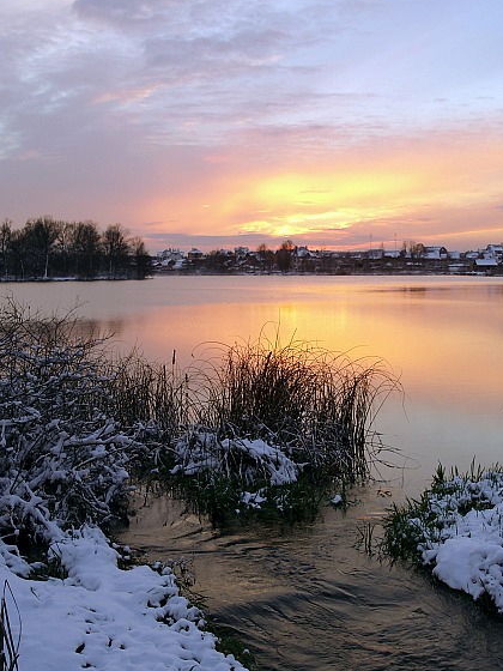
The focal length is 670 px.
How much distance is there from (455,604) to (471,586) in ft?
0.76

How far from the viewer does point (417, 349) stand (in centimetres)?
2561

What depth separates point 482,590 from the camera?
6028 millimetres

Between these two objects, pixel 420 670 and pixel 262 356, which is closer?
pixel 420 670

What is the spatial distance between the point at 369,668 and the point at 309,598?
4.09 ft

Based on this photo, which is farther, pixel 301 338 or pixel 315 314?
pixel 315 314

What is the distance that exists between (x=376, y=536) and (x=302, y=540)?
0.90 meters

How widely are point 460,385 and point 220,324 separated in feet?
52.5

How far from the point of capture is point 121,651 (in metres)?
4.50

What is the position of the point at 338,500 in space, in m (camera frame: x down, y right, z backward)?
(2.28, 1.20, -9.10)

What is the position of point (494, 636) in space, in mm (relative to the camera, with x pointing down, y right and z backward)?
(2553, 2057, -5516)

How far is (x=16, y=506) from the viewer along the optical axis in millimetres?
6480

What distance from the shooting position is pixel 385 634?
553cm

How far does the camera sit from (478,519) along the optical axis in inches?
290

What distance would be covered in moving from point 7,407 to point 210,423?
4.44 m

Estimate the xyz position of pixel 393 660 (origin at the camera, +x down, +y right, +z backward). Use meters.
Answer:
(2.56, 1.12, -5.11)

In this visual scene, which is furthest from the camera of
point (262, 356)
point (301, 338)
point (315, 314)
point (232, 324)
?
point (315, 314)

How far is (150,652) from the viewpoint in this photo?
4.53m

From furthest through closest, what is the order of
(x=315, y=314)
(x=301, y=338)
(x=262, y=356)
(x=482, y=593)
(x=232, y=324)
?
(x=315, y=314) → (x=232, y=324) → (x=301, y=338) → (x=262, y=356) → (x=482, y=593)

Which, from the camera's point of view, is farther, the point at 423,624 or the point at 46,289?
the point at 46,289

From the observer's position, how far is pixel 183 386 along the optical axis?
13.8 meters

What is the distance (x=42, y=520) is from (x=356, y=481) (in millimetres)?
5380

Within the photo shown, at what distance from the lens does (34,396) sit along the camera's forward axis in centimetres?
724
